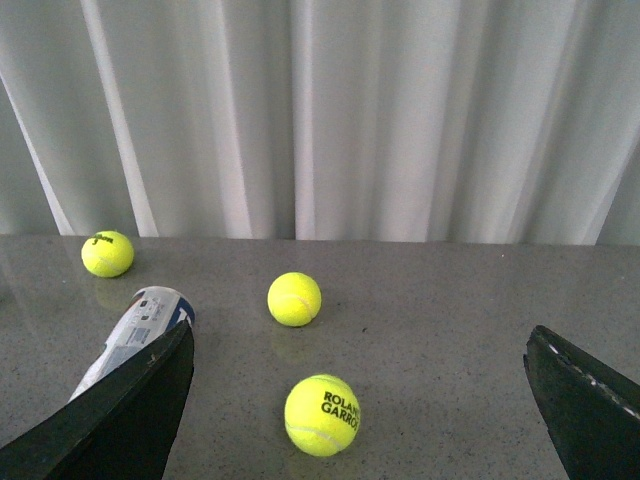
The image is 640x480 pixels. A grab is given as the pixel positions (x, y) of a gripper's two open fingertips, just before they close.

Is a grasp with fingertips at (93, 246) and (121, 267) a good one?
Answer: Yes

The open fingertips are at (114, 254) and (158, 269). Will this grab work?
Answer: No

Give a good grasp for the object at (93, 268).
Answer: [[78, 266], [139, 246]]

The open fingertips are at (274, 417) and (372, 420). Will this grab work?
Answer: Yes

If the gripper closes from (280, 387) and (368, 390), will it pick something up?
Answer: No

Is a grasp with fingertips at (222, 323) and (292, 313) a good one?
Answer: No

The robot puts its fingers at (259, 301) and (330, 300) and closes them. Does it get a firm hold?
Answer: Yes

